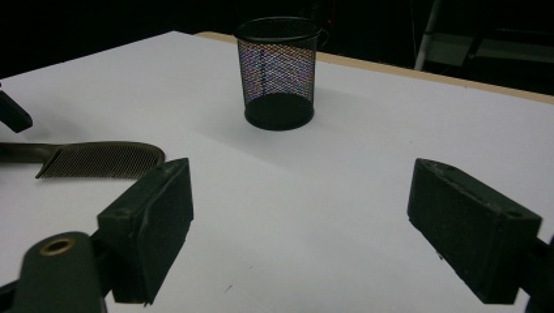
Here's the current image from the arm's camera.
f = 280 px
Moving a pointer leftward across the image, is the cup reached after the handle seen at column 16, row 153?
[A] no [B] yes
[A]

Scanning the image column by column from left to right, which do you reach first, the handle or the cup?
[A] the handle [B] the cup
[A]

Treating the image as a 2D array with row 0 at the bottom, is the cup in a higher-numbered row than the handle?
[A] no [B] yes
[B]

